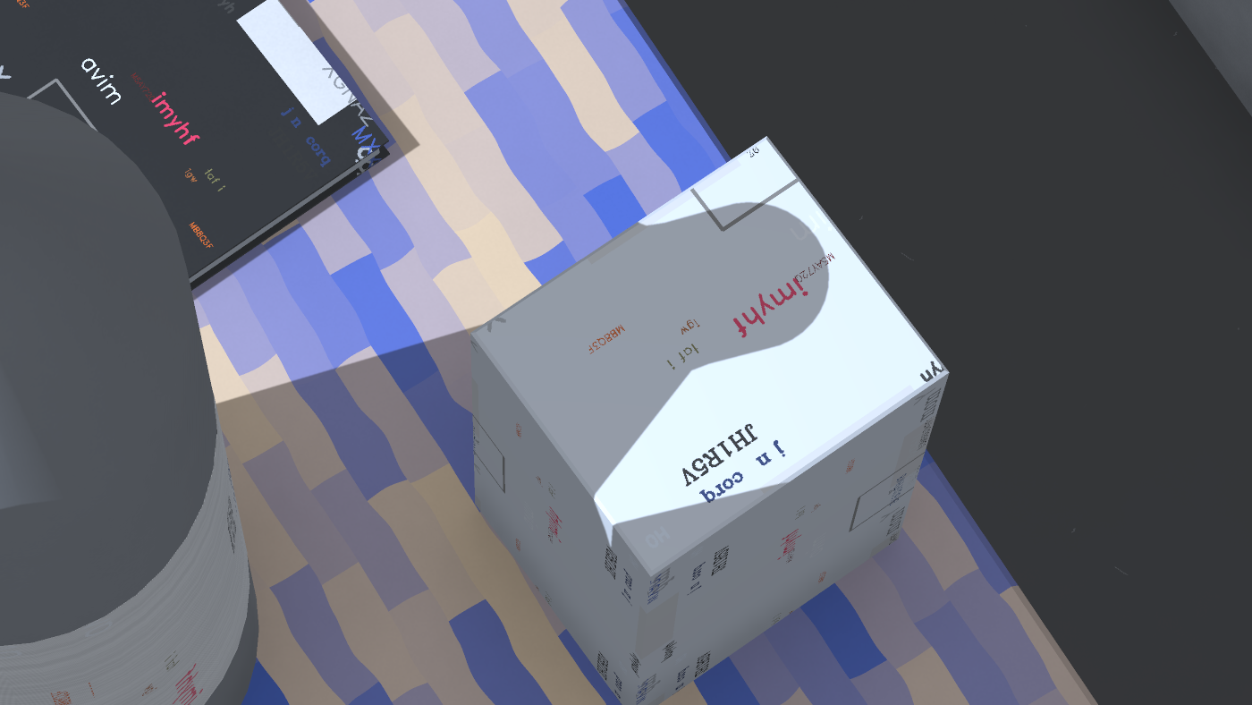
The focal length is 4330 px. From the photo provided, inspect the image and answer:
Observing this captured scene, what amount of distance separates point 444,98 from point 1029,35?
2.324 ft

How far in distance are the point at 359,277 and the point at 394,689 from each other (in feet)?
0.338

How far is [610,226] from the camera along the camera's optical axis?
105.6 cm

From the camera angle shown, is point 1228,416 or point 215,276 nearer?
point 215,276

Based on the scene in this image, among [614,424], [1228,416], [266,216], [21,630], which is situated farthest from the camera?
[1228,416]

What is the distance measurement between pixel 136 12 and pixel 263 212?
0.061m

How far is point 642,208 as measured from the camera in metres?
1.058

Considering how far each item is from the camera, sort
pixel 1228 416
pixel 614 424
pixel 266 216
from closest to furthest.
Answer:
pixel 614 424
pixel 266 216
pixel 1228 416

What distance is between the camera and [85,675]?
0.893 m

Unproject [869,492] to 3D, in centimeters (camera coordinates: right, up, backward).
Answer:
(5.4, -3.1, -96.5)

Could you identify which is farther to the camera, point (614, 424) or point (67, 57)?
point (67, 57)

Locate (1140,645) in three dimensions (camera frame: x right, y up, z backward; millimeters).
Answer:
(197, -112, -1661)

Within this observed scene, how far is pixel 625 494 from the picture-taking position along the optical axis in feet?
2.955

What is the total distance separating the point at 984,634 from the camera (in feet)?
3.366

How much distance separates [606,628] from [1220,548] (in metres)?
0.736

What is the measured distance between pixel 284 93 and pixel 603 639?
0.539 feet

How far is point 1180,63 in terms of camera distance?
5.701 ft

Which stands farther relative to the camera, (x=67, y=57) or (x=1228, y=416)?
(x=1228, y=416)

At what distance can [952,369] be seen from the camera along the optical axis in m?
1.694

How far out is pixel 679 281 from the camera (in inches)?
36.05

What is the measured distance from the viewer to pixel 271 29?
1.060 m

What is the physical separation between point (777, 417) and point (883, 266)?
0.805 m

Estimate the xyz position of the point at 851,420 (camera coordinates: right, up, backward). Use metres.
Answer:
(0.047, -0.014, -0.907)
